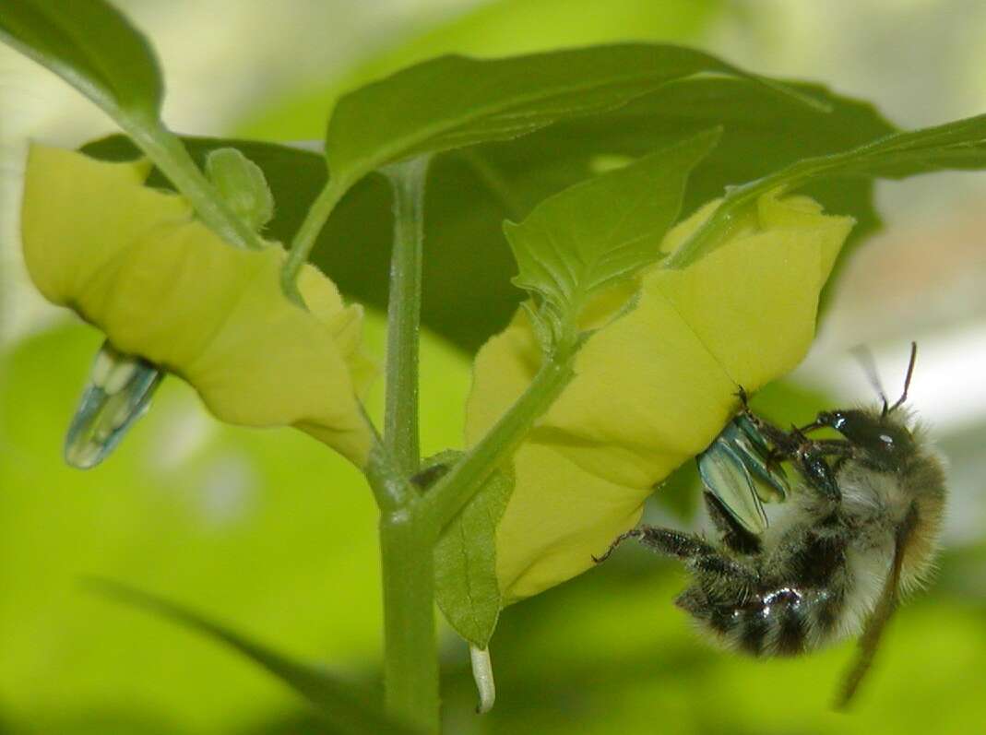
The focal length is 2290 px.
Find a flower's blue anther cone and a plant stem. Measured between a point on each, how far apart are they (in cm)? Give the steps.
Flower's blue anther cone: pixel (110, 405), depth ~ 9.4 cm
Plant stem: pixel (397, 471), depth ~ 9.0 cm
Gap in the image plane ~ 1.2 cm
Depth gap = 9.4 - 9.0 = 0.4 cm
Total distance = sqrt(gap in the image plane**2 + depth gap**2) = sqrt(1.2**2 + 0.4**2) = 1.3 cm
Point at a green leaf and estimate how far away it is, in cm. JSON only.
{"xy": [544, 172], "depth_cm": 11.9}
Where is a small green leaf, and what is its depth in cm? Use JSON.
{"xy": [499, 99], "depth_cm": 9.0}
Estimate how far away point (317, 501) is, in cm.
15.3
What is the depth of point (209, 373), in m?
0.088
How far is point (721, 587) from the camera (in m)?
0.123
